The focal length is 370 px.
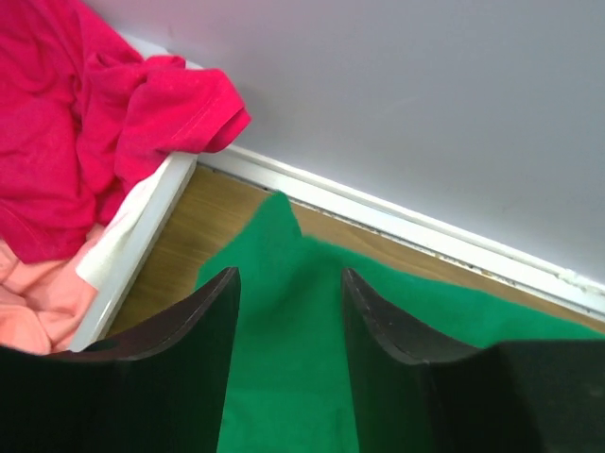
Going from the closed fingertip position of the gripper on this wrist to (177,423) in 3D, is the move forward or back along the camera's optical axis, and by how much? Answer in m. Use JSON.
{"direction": "back", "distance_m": 0.071}

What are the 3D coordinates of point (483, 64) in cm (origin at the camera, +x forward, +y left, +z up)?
(20.5, -10.0, 9.3)

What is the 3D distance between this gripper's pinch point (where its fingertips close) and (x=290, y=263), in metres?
0.192

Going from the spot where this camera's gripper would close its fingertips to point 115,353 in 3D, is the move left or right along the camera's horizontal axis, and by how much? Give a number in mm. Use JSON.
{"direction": "left", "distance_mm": 28}

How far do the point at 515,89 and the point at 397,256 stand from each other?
0.618ft

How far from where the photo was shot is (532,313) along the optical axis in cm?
35.0

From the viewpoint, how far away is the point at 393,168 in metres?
0.330

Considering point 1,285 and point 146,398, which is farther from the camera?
point 1,285

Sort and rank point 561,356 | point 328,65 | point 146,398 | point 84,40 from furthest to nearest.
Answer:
point 84,40
point 328,65
point 146,398
point 561,356

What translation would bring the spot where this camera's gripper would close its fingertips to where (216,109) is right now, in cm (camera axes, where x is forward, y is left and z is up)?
(9.8, 5.3, 10.0)

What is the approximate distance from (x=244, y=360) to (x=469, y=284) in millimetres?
223

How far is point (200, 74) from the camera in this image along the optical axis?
254mm

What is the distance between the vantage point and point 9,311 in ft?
0.865

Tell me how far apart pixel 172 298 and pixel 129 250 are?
0.343 feet

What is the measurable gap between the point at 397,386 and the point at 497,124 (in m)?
0.230

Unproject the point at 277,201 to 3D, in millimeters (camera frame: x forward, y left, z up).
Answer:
(374, 28, 30)

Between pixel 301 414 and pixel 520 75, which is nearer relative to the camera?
pixel 520 75

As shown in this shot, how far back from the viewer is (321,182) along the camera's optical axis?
0.385 metres

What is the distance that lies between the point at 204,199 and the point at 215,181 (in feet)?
0.072

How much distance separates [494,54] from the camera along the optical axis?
19.7 centimetres

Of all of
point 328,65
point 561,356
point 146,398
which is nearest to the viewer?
point 561,356

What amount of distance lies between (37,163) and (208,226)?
0.148 meters

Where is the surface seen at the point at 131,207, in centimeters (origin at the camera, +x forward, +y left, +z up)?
(25.9, 12.2, 1.7)

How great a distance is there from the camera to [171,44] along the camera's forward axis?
0.290m

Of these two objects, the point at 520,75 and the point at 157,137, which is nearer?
the point at 520,75

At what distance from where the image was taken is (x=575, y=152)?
0.236m

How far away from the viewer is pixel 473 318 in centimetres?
34.0
